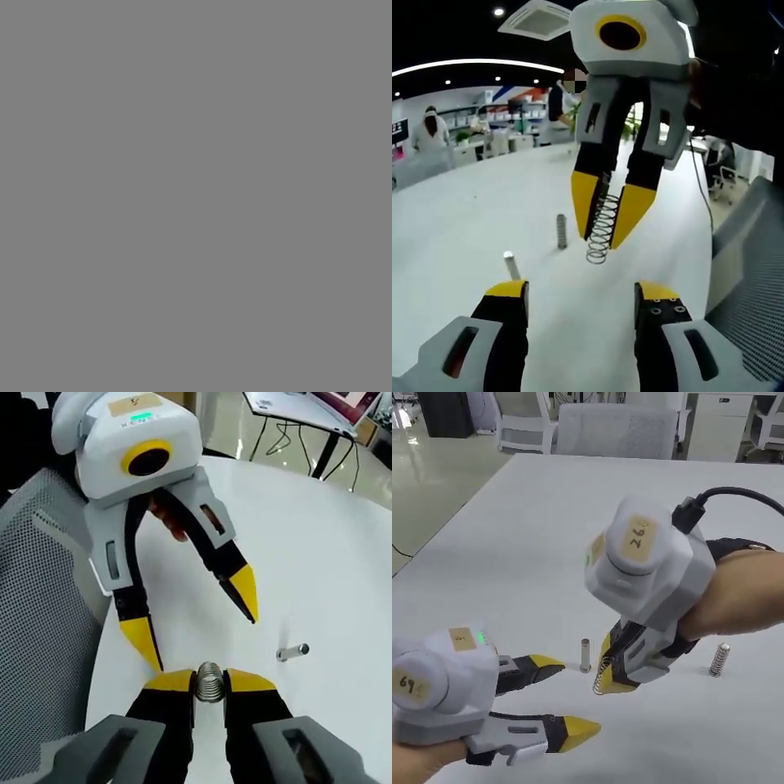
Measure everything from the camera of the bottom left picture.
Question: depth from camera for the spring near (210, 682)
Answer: 10.5 cm

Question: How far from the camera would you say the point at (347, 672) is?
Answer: 21.1 cm

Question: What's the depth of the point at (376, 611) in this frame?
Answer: 24.7 cm

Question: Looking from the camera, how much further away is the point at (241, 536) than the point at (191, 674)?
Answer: 19.9 cm

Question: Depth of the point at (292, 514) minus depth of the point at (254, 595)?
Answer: 16.4 cm

